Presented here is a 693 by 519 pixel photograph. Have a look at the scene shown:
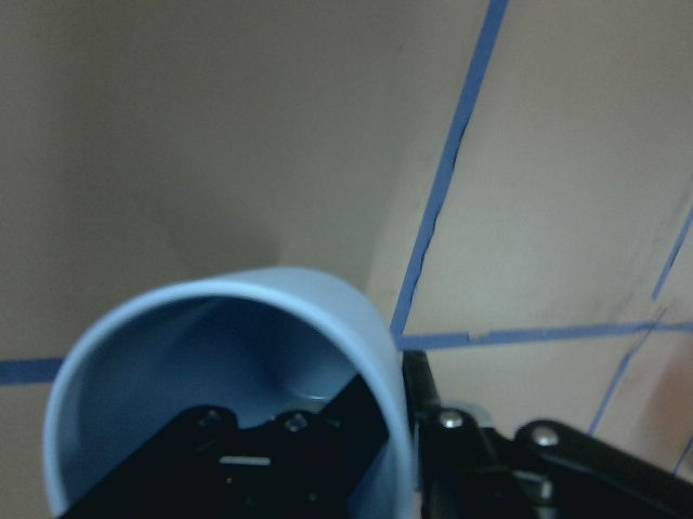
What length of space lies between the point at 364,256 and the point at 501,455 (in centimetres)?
13.5

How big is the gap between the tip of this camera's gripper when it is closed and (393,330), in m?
0.097

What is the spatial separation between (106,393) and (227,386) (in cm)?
5.3

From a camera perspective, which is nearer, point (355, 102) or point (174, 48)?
point (174, 48)

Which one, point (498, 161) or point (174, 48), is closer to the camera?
point (174, 48)

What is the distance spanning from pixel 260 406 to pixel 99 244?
86 millimetres

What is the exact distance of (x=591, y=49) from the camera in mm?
246

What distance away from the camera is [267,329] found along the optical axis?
20.8 cm

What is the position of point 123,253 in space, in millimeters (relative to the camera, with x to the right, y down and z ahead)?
(-79, -1, 173)

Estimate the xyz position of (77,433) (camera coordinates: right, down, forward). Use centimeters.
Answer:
(-7.2, 4.6, 13.2)

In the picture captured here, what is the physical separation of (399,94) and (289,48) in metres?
0.050

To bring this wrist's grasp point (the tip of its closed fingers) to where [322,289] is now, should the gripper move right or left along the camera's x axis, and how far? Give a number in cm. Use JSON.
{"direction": "left", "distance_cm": 2.3}

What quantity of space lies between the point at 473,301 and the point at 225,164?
0.526 feet

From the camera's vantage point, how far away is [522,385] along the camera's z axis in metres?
0.342

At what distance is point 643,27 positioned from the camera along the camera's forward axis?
10.15 inches

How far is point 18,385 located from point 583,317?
1.054 feet

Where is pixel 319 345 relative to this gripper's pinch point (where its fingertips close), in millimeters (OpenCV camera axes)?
(-27, -1, 61)

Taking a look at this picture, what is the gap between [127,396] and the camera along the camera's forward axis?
0.484 feet

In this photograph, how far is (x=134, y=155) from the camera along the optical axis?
0.162 m

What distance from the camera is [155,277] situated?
0.598 ft

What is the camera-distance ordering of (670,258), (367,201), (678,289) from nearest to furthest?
1. (367,201)
2. (670,258)
3. (678,289)

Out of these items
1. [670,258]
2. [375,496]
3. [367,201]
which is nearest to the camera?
[375,496]

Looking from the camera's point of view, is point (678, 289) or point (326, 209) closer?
point (326, 209)

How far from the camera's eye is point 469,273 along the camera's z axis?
0.878 ft

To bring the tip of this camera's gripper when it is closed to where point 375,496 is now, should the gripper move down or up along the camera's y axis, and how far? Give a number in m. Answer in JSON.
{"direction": "down", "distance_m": 0.025}

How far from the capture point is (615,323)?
1.221ft

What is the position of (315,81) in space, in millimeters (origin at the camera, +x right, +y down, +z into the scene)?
(-14, -64, 182)
